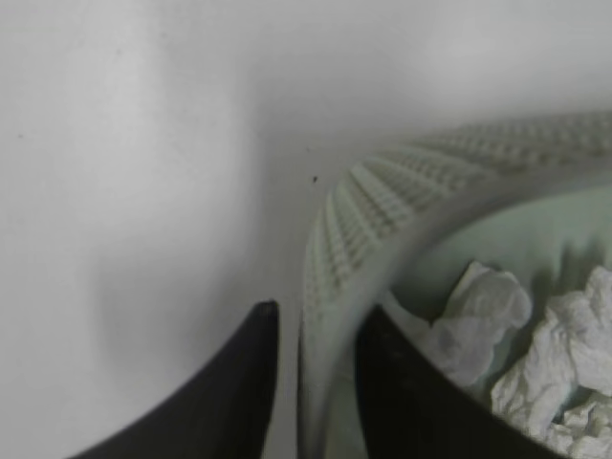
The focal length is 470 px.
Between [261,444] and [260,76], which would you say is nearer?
[261,444]

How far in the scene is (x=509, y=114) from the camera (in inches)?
5.93

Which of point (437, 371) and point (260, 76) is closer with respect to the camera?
point (437, 371)

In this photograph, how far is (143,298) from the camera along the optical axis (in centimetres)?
15.3

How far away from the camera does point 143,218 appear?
14.5cm

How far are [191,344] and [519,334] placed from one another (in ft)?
0.363

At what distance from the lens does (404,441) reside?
68 mm

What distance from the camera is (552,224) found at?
6.10 inches

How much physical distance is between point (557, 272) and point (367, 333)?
0.090 meters

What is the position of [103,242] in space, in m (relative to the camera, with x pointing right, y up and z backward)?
(-0.063, -0.008, -0.146)

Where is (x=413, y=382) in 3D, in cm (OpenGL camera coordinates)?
(1.8, -2.9, -8.1)

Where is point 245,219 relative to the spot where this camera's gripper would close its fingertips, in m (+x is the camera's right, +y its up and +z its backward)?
(-0.022, 0.031, -0.029)

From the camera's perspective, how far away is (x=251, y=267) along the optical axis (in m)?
0.154

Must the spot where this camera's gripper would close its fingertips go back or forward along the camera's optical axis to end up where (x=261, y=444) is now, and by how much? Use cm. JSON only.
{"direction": "back", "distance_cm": 2.2}

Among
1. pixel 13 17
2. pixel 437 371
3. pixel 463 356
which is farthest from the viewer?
pixel 463 356

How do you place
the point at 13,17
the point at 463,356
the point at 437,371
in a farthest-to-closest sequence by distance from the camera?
the point at 463,356 → the point at 13,17 → the point at 437,371

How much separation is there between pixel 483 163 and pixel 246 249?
0.264 ft

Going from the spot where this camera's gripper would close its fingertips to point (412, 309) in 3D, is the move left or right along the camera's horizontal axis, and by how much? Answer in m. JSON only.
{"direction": "right", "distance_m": 0.031}

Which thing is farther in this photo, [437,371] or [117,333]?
[117,333]

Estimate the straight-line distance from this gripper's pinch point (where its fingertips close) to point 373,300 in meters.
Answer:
0.027

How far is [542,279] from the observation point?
15.7 cm

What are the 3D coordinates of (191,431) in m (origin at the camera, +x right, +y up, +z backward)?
(-0.016, -0.030, -0.067)

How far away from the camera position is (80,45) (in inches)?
5.09

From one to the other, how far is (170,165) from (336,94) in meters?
0.054

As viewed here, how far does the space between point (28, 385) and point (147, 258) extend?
2.38 inches

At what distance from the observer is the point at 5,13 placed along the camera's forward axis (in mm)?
125

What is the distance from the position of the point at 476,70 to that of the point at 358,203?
0.055m
